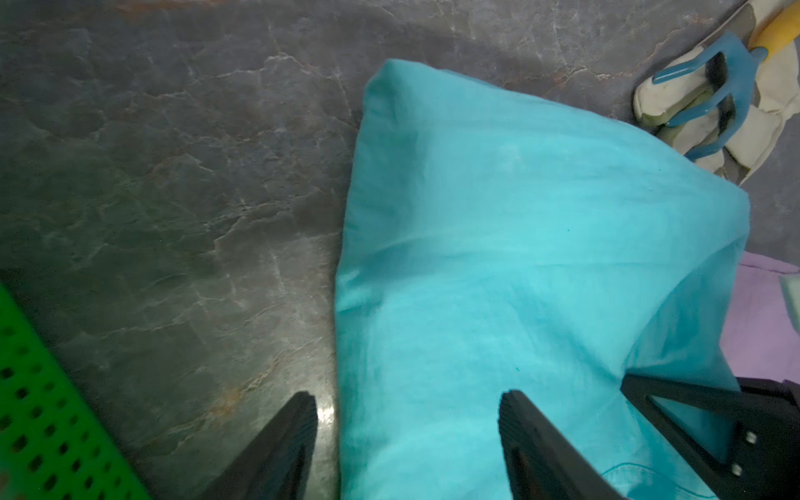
Input: The green basket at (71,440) left of the gripper? (yes/no)
Output: Yes.
Input: The teal cloth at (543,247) left of the gripper? (yes/no)
Output: No.
Input: From what the wrist cam shows, up or down to be dead-on the green basket? Tell me briefly.
Output: Camera frame says down.
Input: If I'm looking through this camera, how far away is the teal cloth? Tell me briefly.
Output: Roughly 13.6 cm.
